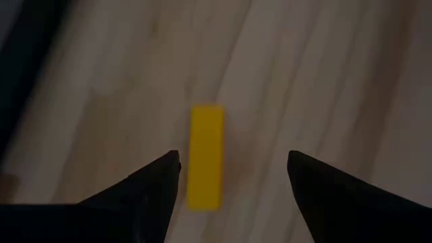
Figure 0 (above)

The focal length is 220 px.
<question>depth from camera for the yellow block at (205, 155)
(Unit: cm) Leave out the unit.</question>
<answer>16</answer>
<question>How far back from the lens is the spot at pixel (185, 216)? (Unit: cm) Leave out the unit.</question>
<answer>17</answer>
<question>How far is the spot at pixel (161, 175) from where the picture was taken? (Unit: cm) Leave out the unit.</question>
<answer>8</answer>
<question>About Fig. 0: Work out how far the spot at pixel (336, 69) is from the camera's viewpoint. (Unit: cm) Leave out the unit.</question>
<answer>19</answer>
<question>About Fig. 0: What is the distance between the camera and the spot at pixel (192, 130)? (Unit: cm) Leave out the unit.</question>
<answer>16</answer>
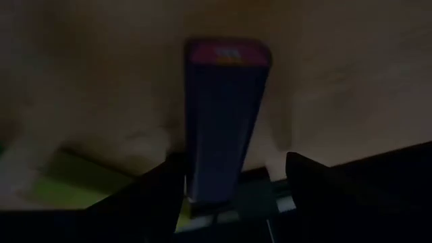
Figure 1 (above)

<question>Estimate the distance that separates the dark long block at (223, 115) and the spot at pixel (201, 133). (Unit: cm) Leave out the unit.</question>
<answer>1</answer>
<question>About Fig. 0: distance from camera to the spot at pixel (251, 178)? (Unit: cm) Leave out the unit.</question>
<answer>17</answer>
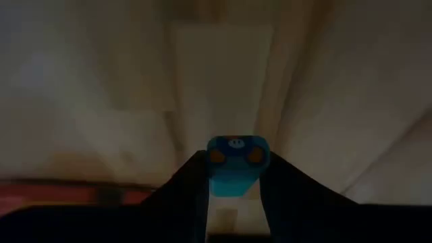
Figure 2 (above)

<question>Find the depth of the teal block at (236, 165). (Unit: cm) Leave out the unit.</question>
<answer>8</answer>
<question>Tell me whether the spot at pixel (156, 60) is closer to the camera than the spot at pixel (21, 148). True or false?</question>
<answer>True</answer>
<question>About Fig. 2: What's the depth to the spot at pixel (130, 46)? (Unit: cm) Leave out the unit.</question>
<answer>9</answer>
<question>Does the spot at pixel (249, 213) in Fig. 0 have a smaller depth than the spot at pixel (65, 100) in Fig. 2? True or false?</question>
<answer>False</answer>
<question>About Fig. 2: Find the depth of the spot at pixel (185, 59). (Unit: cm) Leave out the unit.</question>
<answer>10</answer>
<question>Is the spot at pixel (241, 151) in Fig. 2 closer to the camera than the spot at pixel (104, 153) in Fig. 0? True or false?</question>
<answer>True</answer>
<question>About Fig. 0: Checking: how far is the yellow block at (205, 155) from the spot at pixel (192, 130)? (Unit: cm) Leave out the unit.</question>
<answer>2</answer>
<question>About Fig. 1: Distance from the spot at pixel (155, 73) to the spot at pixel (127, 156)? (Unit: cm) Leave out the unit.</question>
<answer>5</answer>
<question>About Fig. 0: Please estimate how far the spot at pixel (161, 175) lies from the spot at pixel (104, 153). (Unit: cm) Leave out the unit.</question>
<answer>11</answer>
